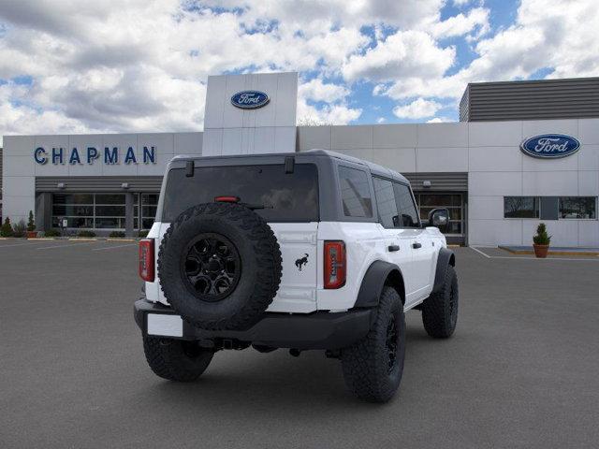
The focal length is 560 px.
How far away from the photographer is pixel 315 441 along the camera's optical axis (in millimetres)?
3617

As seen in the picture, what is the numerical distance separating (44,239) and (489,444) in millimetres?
31662

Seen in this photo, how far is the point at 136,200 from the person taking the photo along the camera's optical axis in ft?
111

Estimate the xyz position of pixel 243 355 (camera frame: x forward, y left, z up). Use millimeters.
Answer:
(5969, 592, -1398)

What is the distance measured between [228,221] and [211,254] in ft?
0.96

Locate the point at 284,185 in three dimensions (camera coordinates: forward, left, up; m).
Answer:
(4.23, 0.11, 0.29)

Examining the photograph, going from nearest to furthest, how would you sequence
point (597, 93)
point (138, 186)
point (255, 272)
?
1. point (255, 272)
2. point (138, 186)
3. point (597, 93)

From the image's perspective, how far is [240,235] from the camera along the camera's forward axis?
3.74m

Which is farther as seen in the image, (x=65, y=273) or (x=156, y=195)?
(x=156, y=195)

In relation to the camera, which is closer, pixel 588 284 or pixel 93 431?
pixel 93 431

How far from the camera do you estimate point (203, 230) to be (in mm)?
3830

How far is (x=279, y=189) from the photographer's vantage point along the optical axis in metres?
4.23

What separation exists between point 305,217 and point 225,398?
5.41 ft

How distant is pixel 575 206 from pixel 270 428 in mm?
26660

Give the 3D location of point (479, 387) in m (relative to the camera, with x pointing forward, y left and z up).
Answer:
(4.78, -1.53, -1.39)

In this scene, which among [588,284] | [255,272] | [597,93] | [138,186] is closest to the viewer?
[255,272]

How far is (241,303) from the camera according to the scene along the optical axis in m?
3.73

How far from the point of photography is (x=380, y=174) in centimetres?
528

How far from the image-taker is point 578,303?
379 inches

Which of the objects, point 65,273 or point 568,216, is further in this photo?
point 568,216

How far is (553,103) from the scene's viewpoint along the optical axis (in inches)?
1714

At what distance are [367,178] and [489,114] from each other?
134 feet

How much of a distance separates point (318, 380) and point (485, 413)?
4.95 ft
